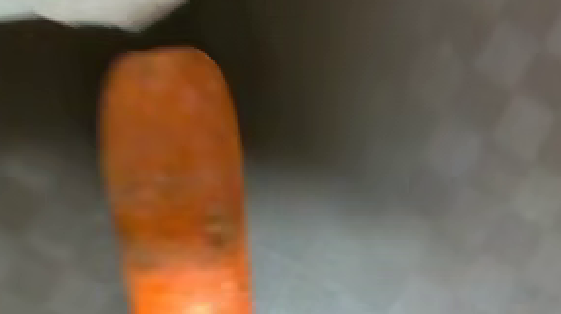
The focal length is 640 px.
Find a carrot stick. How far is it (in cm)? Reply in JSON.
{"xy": [171, 147], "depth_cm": 12.4}
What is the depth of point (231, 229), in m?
0.13
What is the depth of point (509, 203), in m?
0.15
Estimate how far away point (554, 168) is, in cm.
15.2
